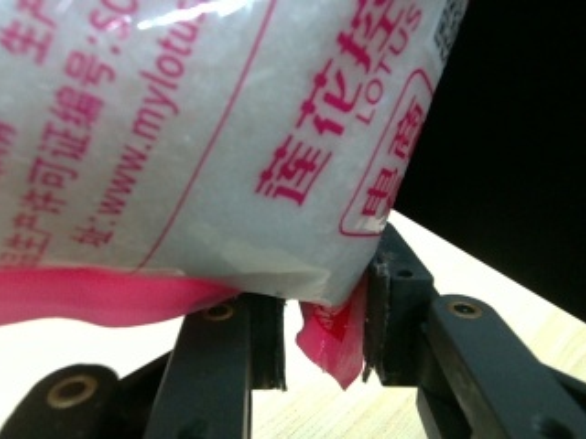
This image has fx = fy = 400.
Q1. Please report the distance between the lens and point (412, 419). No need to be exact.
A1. 7 in.

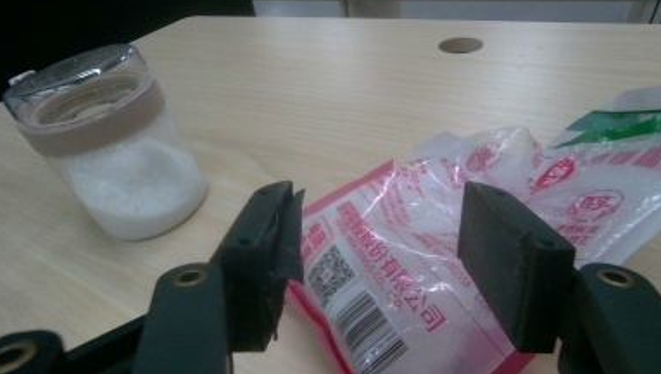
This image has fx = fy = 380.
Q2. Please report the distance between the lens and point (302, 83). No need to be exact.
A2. 16 in.

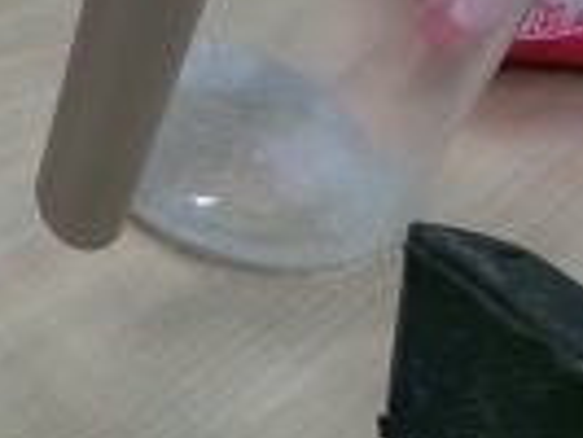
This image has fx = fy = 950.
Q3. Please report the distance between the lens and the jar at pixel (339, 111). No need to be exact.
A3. 7 in.

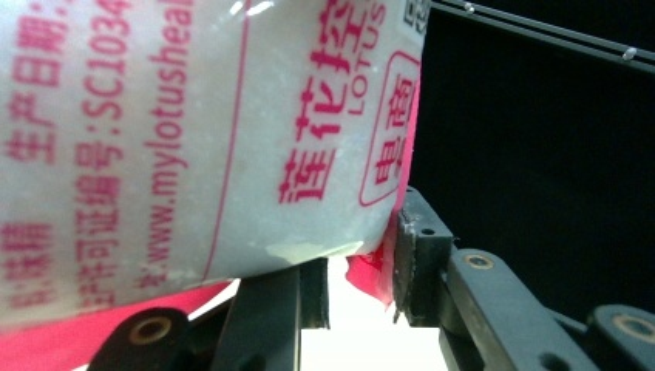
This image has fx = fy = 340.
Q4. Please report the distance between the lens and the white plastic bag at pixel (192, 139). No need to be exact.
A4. 2 in.

